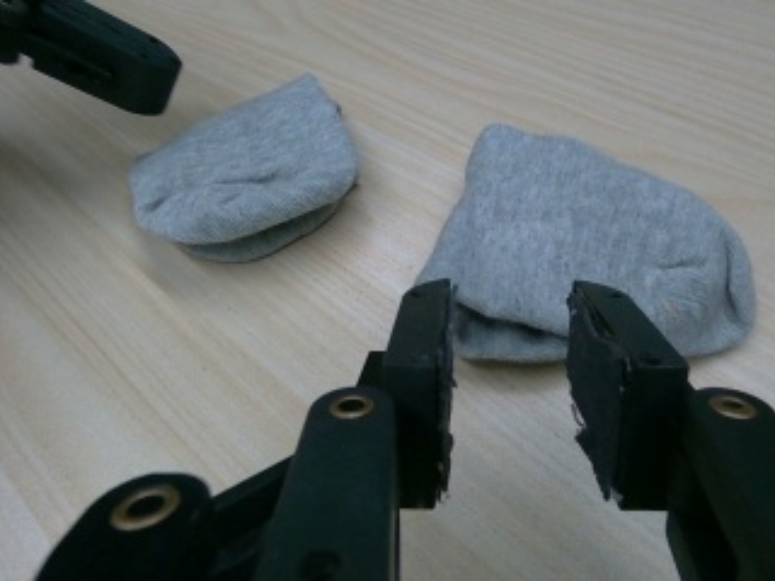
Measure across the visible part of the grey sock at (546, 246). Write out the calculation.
Physical span ≈ 9.0 cm
Edge pixels: (439, 238), (746, 262)
Span in pixels = √((746 - 439)² + (262 - 238)²) = 308 px
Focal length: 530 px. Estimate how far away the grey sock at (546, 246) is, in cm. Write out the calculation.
Distance from the camera = focal length × physical span / span in pixels = 530 × 9.0 / 308 = 15.5 cm
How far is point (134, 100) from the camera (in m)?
0.19
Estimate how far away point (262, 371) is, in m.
0.16
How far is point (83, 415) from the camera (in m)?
0.15
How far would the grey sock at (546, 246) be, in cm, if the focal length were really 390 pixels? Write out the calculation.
Distance from the camera = focal length × physical span / span in pixels = 390 × 9.0 / 308 = 11.4 cm
